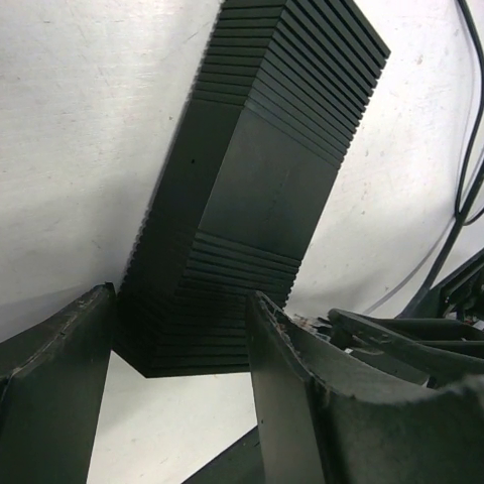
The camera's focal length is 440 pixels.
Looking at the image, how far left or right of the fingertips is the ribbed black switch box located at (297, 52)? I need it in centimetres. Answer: 3.8 centimetres right.
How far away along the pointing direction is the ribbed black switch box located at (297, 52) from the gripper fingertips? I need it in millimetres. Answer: 54 millimetres.
